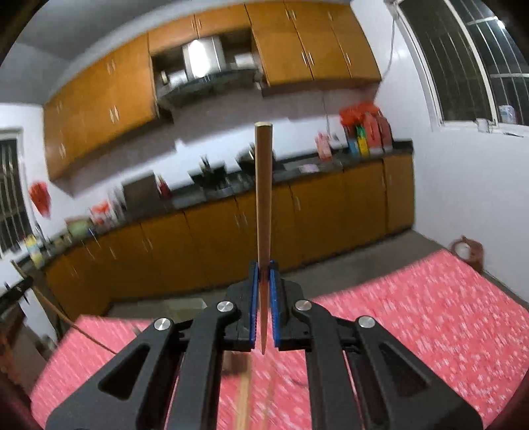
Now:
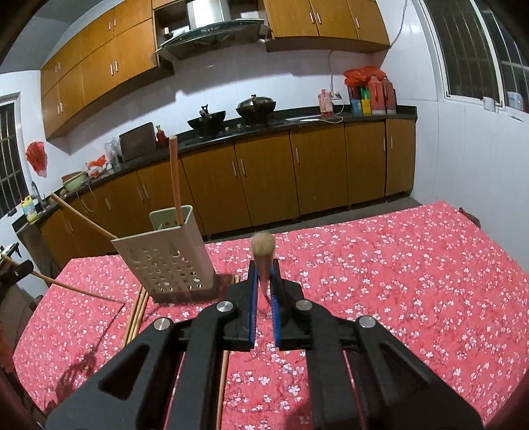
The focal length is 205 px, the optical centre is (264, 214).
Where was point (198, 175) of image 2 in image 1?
[202, 229]
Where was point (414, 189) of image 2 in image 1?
[415, 223]
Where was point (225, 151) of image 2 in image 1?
[228, 205]
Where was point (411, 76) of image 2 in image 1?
[404, 108]
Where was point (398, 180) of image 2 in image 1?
[399, 217]
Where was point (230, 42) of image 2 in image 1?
[227, 90]
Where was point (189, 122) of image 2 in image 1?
[191, 176]
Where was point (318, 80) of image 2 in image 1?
[314, 122]
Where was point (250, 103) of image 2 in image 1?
[250, 157]
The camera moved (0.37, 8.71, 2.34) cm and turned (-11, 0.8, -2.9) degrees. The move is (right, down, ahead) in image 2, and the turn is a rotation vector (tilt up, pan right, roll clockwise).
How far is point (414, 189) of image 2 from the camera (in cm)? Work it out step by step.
Same point in image 1: (415, 223)
Lens distortion: too large to triangulate
Depth: about 154.6 cm
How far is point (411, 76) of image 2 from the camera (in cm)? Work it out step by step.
Same point in image 1: (404, 108)
Lens distortion: too large to triangulate
Depth: about 107.7 cm
